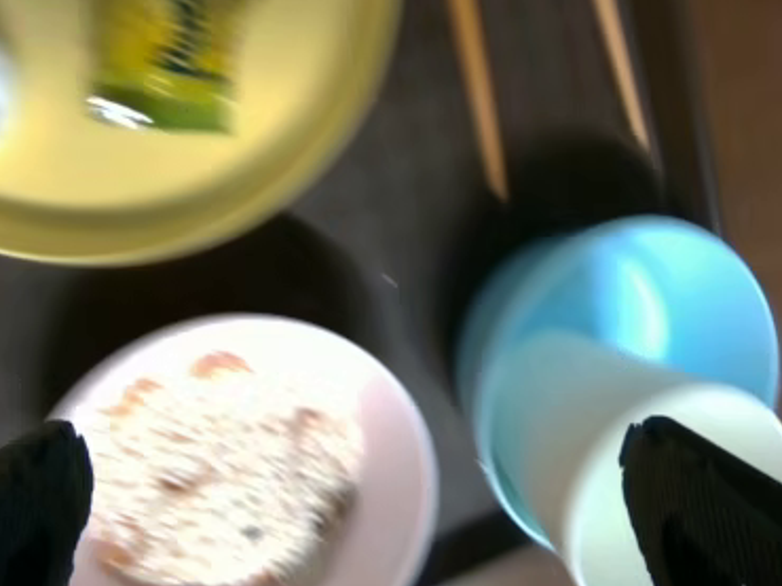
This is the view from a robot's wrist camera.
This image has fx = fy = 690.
quick check: gripper to the left of the white bowl located at column 284, row 345? no
quick one: does the light blue bowl located at column 635, row 284 have to move left or right to line up with the gripper? left
When the light blue bowl located at column 635, row 284 is moved to the cup located at column 569, row 390, is the motion up or down in the image? down
Is advancing the gripper 9.5 in too little to take its fingertips up to the white bowl located at column 284, row 345? no
If I nudge the gripper to the left, will it move toward the cup located at column 569, row 390? no
